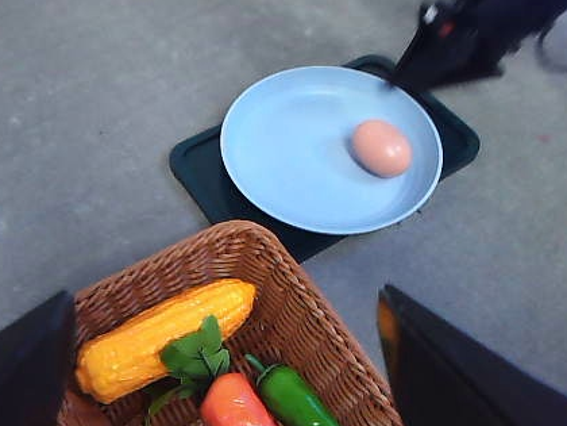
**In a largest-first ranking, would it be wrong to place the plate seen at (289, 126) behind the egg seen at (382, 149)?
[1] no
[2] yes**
2

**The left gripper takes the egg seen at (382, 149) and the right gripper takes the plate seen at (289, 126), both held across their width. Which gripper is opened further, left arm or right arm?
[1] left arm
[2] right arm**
2

